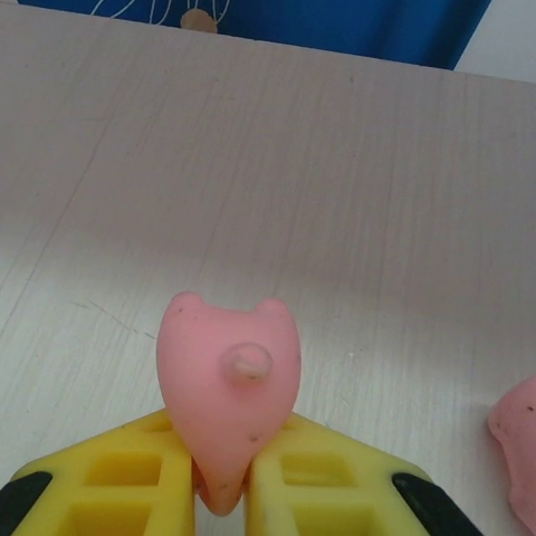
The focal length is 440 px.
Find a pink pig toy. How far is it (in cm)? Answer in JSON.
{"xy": [229, 363], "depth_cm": 6.7}
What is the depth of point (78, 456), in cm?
6.8
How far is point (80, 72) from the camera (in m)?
0.191
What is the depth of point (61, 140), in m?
0.173
